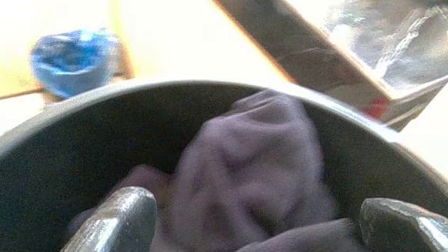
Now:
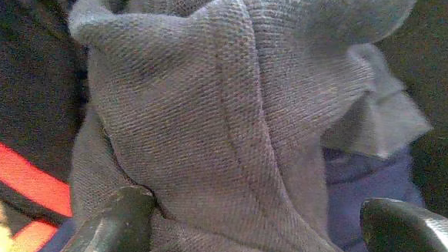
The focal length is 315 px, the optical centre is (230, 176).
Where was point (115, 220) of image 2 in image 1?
on the gripper
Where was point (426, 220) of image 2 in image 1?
on the gripper
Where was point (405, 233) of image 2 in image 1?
on the gripper
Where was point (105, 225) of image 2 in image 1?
on the gripper
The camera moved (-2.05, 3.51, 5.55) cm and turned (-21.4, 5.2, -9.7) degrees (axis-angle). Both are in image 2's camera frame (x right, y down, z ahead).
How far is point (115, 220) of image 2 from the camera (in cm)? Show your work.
In image 1: it moves with the camera, so can't triangulate
Depth by eye ≈ 7.7 cm
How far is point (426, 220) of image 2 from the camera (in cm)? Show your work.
In image 1: it moves with the camera, so can't triangulate
Depth by eye ≈ 7.5 cm
